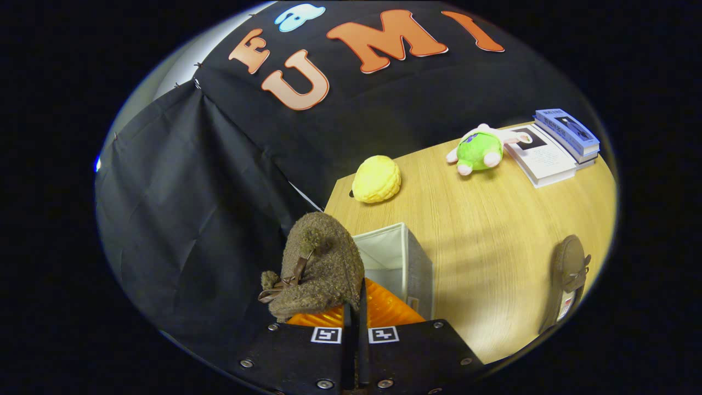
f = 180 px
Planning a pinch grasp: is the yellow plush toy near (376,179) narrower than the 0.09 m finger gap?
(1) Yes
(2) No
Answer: 2
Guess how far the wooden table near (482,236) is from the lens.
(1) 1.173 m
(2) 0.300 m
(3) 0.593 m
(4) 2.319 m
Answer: 2
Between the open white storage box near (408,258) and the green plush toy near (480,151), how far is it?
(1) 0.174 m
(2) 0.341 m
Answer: 2
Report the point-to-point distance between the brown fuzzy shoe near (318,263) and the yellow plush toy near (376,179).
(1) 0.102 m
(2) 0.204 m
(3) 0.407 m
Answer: 3
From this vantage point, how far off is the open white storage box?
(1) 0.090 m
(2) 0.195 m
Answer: 2
